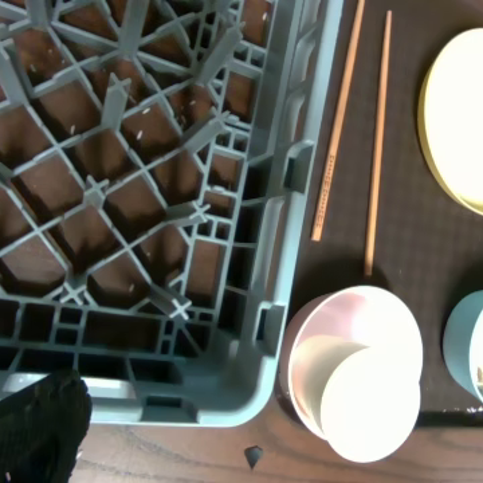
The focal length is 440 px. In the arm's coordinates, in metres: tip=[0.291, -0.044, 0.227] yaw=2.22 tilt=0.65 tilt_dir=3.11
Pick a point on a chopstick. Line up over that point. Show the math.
Chopstick: at (388, 28)
Spot straight below the gripper: (137, 297)
Error right in the picture ≈ 0.210 m
Error up in the picture ≈ 0.235 m
Picture right, in the arm's axes = (cos(yaw), sin(yaw)) = (cos(2.22), sin(2.22)) = (-0.605, 0.797)
Picture up, in the arm's axes = (-sin(yaw), cos(yaw)) = (-0.797, -0.605)
Move = error right · picture right + error up · picture up = 0.210 · (-0.605, 0.797) + 0.235 · (-0.797, -0.605) = (-0.314, 0.025) m
Goal = tip + move = (0.291, -0.044) + (-0.314, 0.025) = (-0.023, -0.019) m
Length of the move = √((-0.314)² + 0.025²) = 0.315 m
Lined up before the move (within 0.02 m)? 0.315 ≥ 0.02, so no
